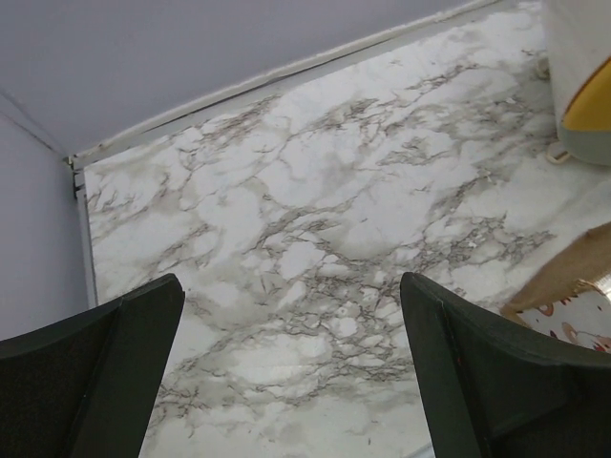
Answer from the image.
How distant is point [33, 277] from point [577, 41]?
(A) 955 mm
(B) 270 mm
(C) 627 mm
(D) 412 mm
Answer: C
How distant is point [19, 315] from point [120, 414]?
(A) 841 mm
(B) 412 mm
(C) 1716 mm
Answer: B
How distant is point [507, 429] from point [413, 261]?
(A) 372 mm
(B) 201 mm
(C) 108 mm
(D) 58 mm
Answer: A
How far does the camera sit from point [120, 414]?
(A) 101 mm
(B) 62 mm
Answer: A
